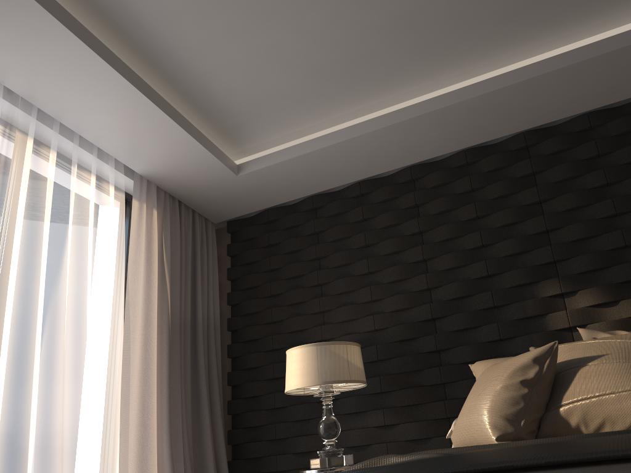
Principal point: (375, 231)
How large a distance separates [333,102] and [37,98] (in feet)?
5.19

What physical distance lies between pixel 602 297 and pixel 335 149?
1.85m

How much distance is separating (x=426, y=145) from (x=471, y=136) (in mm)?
295

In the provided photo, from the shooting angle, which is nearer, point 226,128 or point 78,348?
point 78,348

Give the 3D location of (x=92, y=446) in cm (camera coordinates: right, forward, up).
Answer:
(-148, 284, -113)

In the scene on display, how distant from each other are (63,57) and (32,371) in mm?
1456

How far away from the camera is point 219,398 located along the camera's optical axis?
382cm

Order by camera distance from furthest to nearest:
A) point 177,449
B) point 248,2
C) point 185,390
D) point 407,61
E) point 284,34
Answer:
1. point 185,390
2. point 177,449
3. point 407,61
4. point 284,34
5. point 248,2

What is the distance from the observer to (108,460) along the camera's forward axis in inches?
114

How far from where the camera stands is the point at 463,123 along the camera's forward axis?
3.40 meters

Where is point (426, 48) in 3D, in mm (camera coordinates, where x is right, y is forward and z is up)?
(282, 2989, 1005)

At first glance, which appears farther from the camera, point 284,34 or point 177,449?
point 177,449

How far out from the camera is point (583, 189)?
3306 millimetres

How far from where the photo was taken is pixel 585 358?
2.14 meters

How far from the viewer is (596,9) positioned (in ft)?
9.31

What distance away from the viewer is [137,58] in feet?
9.27

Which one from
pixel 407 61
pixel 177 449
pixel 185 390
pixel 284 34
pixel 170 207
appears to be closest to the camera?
pixel 284 34

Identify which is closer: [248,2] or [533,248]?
[248,2]

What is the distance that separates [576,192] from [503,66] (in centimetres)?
87

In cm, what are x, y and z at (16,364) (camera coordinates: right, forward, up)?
(-165, 249, -61)

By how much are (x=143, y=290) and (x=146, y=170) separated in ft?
2.56

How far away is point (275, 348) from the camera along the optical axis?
3.84m

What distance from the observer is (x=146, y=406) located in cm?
316
